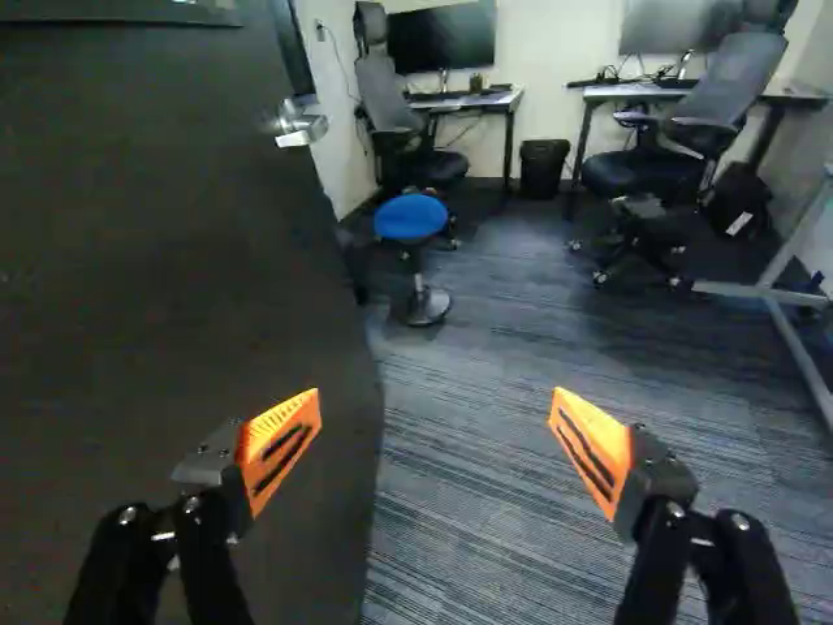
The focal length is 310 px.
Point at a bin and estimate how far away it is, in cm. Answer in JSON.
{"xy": [544, 166], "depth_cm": 238.2}
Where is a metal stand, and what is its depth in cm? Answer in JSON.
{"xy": [767, 293], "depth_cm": 136.5}
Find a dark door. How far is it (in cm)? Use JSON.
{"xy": [168, 262], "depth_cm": 30.8}
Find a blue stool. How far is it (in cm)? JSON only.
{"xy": [410, 219], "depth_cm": 127.1}
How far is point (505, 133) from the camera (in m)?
2.535
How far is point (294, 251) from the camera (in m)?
0.574
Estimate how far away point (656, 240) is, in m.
1.850
